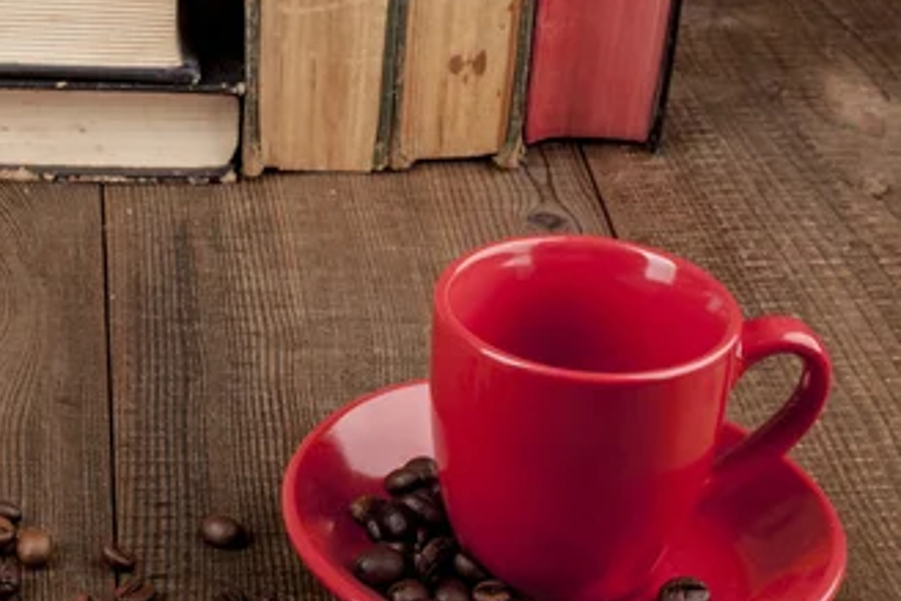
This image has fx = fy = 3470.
How far off is the red saucer at pixel (718,547) from the red coffee cup at pixel (594,407)?
Answer:
About 0.070 m.
Please give distance of the surface at (226,448) from the surface at (212,209).
Answer:
About 0.132 m apart.
please estimate depth for the red coffee cup
Answer:
That's 0.709 m.
The surface at (745,15) and the red saucer at pixel (718,547): which is further from the camera?
Answer:
The surface at (745,15) is more distant.
